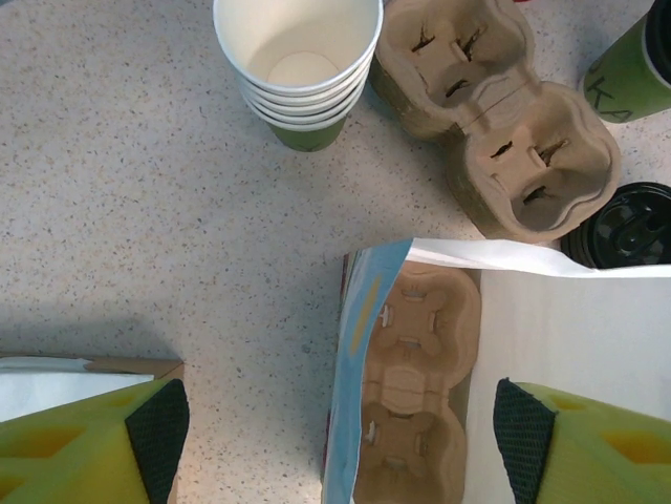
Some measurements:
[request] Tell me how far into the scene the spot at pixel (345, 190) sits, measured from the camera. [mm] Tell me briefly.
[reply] The spot at pixel (345, 190) sits about 381 mm away.
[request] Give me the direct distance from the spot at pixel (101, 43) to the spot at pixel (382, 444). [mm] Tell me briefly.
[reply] It's about 452 mm.
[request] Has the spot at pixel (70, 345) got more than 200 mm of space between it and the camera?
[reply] yes
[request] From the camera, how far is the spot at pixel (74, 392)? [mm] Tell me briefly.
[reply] The depth is 308 mm.
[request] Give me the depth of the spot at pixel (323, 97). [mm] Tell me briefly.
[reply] About 226 mm from the camera.
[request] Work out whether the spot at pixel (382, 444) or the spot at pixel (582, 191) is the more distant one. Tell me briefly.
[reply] It's the spot at pixel (382, 444).
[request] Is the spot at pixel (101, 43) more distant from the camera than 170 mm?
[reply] yes
